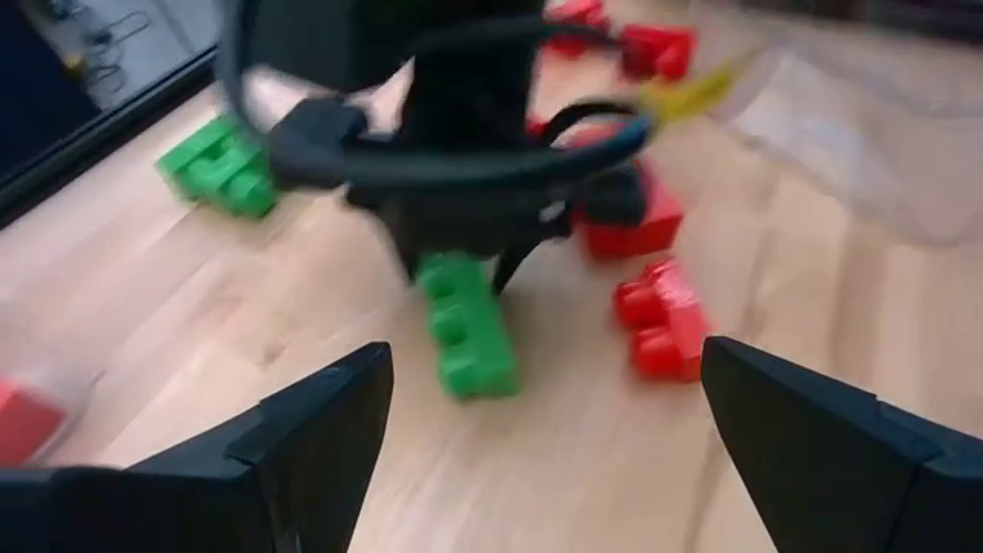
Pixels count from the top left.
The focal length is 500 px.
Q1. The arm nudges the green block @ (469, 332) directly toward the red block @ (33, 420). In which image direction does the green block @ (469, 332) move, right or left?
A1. left

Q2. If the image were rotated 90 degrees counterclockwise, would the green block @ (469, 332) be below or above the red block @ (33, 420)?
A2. above

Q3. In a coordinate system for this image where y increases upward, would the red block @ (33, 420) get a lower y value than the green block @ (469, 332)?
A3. yes

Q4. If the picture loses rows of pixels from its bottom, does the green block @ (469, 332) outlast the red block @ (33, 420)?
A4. yes

